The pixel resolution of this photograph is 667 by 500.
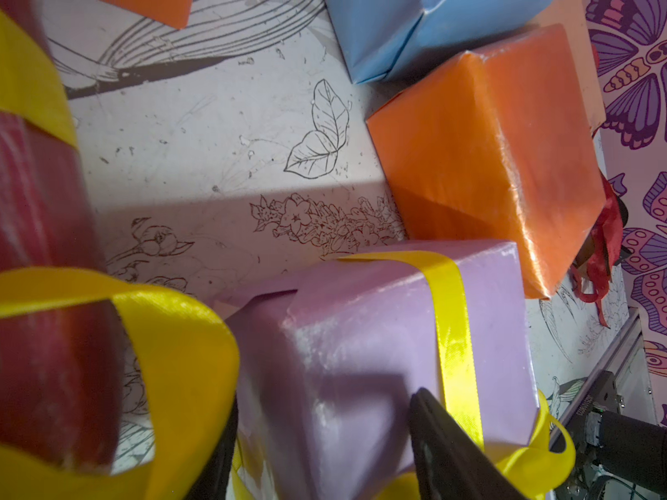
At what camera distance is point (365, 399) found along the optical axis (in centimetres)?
8.5

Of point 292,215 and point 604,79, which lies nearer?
point 292,215

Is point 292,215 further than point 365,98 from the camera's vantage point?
No

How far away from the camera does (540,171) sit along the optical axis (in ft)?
0.529

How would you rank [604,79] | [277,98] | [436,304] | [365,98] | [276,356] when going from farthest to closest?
[604,79], [365,98], [277,98], [436,304], [276,356]

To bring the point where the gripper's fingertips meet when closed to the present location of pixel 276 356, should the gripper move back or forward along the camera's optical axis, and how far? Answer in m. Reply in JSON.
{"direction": "back", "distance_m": 0.019}

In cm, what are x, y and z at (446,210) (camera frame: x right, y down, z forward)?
(7.0, -2.3, 17.6)

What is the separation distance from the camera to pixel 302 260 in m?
0.163

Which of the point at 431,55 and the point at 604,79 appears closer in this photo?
the point at 431,55

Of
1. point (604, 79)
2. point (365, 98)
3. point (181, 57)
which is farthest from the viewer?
point (604, 79)

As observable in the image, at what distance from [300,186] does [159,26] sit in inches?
3.81

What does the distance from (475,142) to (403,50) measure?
6.4cm

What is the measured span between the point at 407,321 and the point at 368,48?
0.502 ft

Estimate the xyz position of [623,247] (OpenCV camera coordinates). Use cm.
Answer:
(40.8, -0.4, 40.9)

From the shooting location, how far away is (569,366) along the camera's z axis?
360 mm

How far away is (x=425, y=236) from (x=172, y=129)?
6.32 inches

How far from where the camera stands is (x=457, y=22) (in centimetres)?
15.0

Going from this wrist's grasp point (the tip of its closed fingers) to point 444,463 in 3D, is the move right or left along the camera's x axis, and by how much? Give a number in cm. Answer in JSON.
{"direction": "right", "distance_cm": 3.3}

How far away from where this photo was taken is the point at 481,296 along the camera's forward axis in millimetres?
121

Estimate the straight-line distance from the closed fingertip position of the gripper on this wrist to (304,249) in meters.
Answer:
0.086

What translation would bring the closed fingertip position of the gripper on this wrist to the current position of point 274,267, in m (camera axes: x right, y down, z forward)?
(-0.030, -0.040, 0.057)

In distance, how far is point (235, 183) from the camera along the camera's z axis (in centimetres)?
14.4

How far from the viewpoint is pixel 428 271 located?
0.349ft

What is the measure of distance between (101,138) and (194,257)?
5.9cm

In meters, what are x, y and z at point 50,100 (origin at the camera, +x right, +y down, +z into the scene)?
(-0.066, -0.033, 0.062)

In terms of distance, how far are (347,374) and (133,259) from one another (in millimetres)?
102

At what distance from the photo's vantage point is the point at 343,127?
186mm
